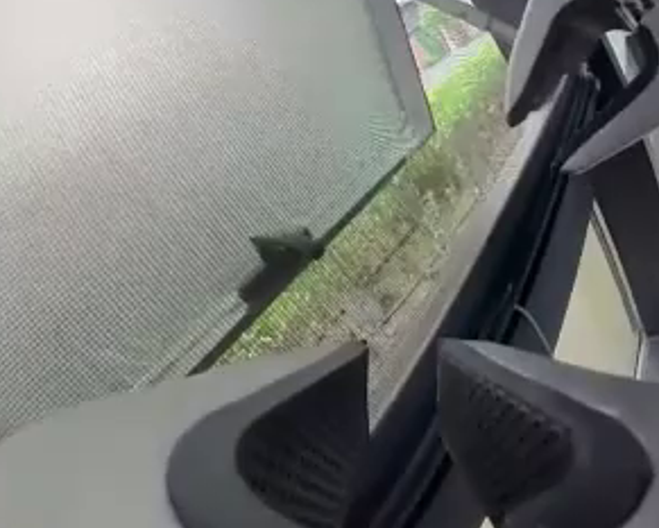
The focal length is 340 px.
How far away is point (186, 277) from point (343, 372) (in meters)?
0.360

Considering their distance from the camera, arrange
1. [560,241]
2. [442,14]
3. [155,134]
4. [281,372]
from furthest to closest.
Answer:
[442,14], [155,134], [560,241], [281,372]

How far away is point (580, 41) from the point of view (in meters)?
0.133

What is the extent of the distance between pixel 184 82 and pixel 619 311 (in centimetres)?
92.1

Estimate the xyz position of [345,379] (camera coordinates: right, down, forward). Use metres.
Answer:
(0.004, 0.031, 0.095)

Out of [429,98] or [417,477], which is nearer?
[417,477]

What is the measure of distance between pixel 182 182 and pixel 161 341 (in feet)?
0.604

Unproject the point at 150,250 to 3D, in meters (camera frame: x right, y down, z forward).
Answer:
(-0.198, -0.009, 0.375)

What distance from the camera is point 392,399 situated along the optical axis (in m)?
0.148

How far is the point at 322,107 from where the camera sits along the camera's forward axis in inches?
18.69

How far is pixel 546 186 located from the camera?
0.778 ft

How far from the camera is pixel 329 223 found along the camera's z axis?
1.586 feet

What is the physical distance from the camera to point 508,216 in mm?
204

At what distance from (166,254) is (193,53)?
23.0 centimetres

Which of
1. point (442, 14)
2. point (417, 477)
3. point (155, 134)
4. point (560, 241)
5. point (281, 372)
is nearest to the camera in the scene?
point (281, 372)

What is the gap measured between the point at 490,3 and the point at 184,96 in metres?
0.444

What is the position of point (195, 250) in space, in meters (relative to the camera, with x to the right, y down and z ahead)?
(-0.158, -0.012, 0.409)

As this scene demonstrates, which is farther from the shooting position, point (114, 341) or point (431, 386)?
point (114, 341)

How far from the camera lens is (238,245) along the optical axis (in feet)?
1.457

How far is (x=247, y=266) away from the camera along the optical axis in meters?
0.443

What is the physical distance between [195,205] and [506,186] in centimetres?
33.4

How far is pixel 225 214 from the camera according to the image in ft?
1.385

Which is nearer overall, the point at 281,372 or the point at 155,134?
the point at 281,372
